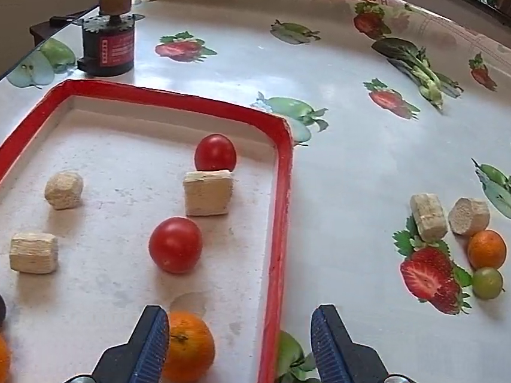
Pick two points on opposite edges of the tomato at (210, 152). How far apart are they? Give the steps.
Physical span ≈ 2.9 cm
Endpoints: (195, 152), (236, 152)
Span in pixels = 236 - 195 = 41 px
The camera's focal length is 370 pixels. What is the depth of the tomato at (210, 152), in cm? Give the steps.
Depth = focal length · physical span / span in pixels = 370 · 2.9 / 41 = 26.2 cm
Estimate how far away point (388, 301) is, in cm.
23.6
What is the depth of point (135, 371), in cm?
8.4
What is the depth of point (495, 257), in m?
0.248
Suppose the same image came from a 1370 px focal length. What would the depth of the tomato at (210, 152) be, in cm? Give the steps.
Depth = focal length · physical span / span in pixels = 1370 · 2.9 / 41 = 96.9 cm
